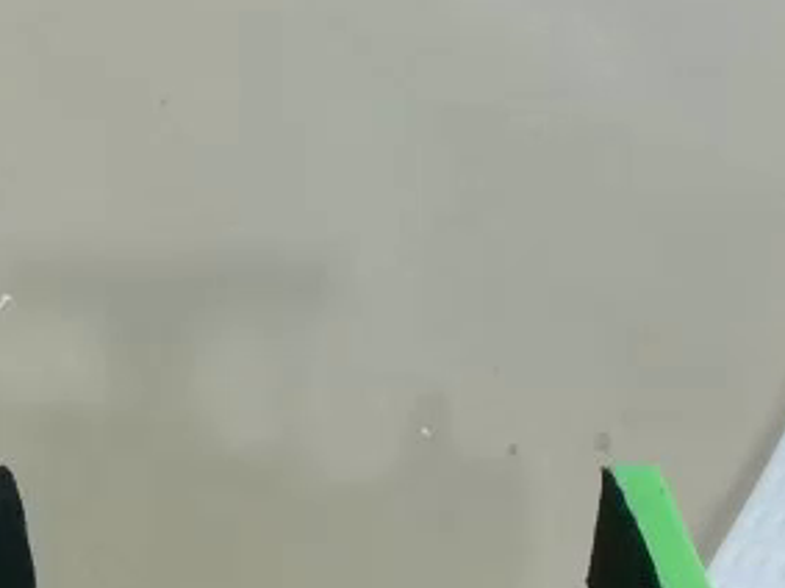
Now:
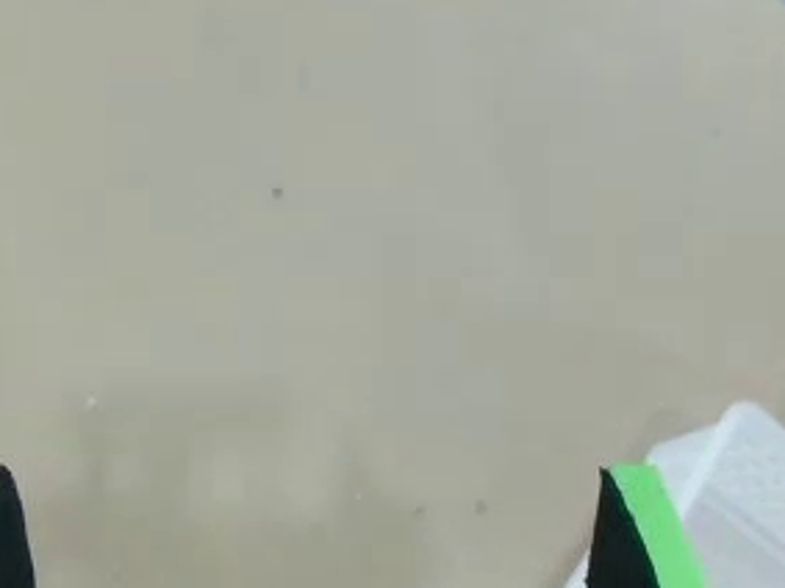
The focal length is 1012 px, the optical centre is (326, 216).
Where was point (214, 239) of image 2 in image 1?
[193, 45]
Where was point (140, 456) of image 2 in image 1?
[86, 384]
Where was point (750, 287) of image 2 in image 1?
out of view
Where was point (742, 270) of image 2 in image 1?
out of view
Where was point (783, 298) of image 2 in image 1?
out of view
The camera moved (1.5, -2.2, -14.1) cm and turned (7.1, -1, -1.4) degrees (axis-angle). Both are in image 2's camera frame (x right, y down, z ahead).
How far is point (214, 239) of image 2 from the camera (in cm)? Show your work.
In image 1: (193, 45)
Lens distortion: small
Corrected for the turn = (193, 45) rotated by (-7.1, 1, 1.4) degrees = (215, 169)
Disparity in y = 169 - 239 = -70 px
Pixels from centre = 169 - 216 = -47 px
Depth = (focal length * move down - pixels from centre * move ahead) / disparity = (1012 * (-2.2) - (-47) * (-14.1)) / (-70) = (-2226.4 - 662.7) / (-70) = -2889.1 / (-70) = 41.3 cm
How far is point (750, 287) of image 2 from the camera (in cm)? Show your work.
In image 1: out of view, so can't triangulate
Depth by eye ≈ 44.0 cm
